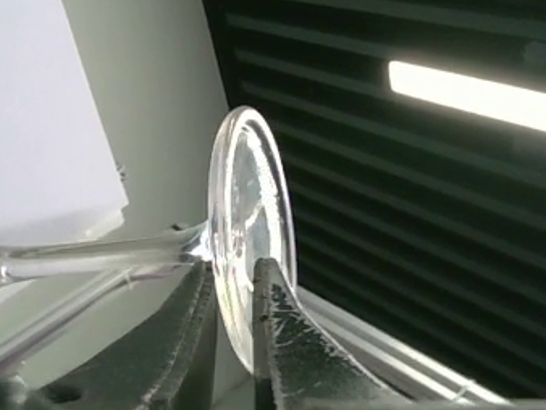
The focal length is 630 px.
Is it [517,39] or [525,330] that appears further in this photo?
[525,330]

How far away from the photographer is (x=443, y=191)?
6.814 feet

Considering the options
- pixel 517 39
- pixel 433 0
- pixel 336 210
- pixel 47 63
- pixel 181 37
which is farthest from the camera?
pixel 336 210

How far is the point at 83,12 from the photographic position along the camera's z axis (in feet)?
6.75

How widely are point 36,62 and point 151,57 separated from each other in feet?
5.21

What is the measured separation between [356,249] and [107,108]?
1170 mm

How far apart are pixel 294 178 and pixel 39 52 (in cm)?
195.6

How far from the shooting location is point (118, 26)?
2177 millimetres

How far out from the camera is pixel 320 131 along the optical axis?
7.936 feet

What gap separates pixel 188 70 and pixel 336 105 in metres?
0.63

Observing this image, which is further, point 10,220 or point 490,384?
point 490,384

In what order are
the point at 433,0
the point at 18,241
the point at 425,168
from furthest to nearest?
the point at 425,168 → the point at 433,0 → the point at 18,241

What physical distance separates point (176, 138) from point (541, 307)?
1487 mm

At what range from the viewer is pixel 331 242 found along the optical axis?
2.77 m

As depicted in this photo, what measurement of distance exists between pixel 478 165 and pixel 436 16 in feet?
1.57

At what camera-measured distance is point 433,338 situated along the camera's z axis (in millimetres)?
2597

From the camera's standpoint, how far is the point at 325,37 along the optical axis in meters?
2.10

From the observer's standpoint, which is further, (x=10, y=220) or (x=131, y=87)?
(x=131, y=87)

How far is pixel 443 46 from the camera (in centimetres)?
180.2

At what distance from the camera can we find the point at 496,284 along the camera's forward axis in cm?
219.2

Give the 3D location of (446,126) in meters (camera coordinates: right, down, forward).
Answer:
(0.542, -0.246, 1.952)

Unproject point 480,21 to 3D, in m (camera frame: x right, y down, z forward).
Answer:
(0.544, -0.481, 1.617)

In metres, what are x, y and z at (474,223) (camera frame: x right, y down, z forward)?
(0.661, 0.059, 2.076)
